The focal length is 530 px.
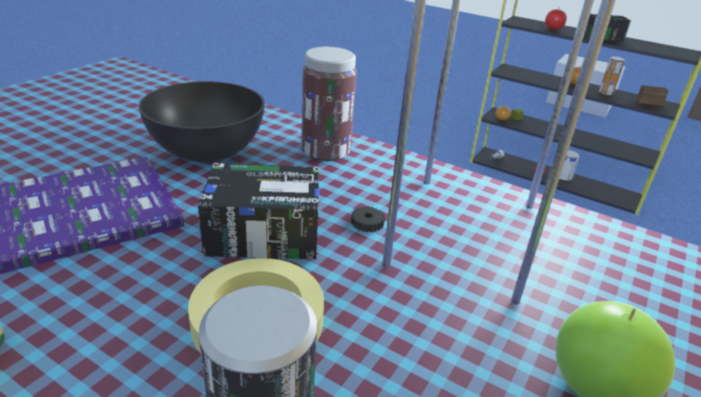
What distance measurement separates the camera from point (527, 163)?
235.0 centimetres

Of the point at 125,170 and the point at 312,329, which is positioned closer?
the point at 312,329

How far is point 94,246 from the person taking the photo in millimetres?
531

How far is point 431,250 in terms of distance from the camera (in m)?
0.57

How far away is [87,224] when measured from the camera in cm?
54.6

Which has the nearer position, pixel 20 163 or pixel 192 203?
pixel 192 203

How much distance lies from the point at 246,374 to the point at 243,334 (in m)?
0.02

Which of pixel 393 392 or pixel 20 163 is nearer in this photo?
pixel 393 392

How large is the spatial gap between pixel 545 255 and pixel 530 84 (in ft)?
5.42

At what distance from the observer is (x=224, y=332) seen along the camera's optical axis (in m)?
0.29

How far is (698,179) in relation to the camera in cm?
234.9

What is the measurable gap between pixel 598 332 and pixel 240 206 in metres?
0.32

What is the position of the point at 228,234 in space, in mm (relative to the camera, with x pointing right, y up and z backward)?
(-119, -35, -520)

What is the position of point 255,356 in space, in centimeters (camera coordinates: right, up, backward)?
(-5.0, -8.2, -27.9)

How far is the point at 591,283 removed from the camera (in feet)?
1.77

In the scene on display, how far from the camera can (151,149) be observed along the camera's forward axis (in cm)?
71.7

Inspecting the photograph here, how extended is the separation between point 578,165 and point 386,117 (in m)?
0.94
